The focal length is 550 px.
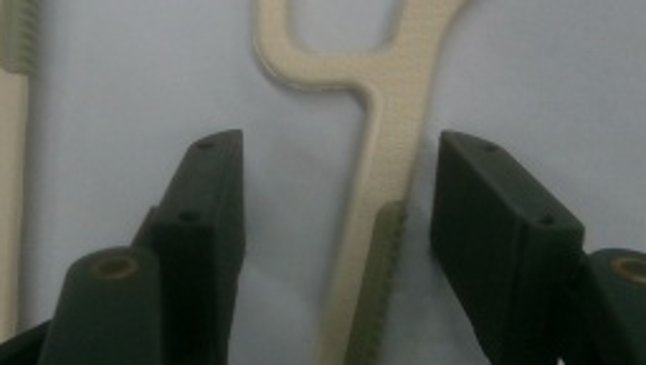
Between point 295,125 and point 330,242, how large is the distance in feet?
0.080

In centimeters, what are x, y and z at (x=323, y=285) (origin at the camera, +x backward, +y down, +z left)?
(-11.1, 2.0, 0.0)

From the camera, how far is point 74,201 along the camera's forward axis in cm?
11.1

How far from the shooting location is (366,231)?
0.108 m

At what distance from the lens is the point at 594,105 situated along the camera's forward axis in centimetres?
11.1

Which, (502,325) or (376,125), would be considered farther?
(376,125)

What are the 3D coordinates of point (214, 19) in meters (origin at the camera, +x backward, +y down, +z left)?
(-0.112, -0.034, 0.023)

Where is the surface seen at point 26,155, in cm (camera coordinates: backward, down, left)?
(-11.0, -0.5, 6.2)

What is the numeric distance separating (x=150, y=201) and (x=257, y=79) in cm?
3.3

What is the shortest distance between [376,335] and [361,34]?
0.059 metres

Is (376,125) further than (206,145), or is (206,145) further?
(376,125)

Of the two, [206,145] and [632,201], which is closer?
[206,145]

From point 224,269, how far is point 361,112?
0.164 feet

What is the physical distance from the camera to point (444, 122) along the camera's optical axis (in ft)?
0.363

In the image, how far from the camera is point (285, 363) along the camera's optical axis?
0.110 m

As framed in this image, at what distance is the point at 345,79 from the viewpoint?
0.109 meters

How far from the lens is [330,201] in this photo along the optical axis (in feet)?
0.364

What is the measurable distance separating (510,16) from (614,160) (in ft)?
0.115

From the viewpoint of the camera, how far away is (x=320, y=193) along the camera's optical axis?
0.364ft

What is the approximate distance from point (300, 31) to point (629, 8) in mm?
67

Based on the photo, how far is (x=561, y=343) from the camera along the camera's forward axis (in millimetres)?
73
